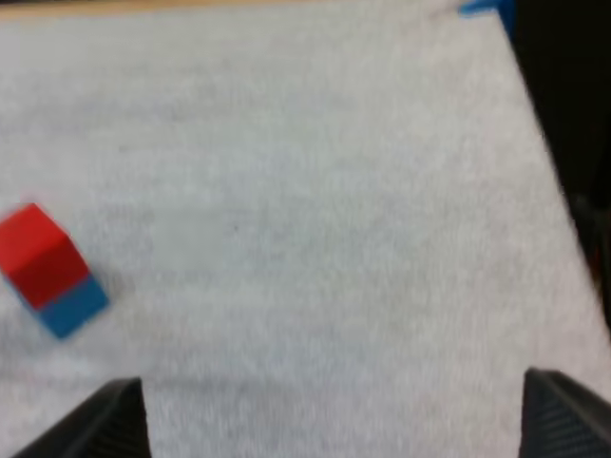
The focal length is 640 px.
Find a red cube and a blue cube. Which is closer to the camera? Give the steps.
Red cube: pixel (31, 250), depth ≈ 36.8 cm
Blue cube: pixel (72, 306), depth ≈ 40.6 cm
Depths: 36.8 < 40.6
Closer: red cube
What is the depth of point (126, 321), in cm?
42.4
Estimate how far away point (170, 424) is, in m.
0.368
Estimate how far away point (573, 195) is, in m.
1.090
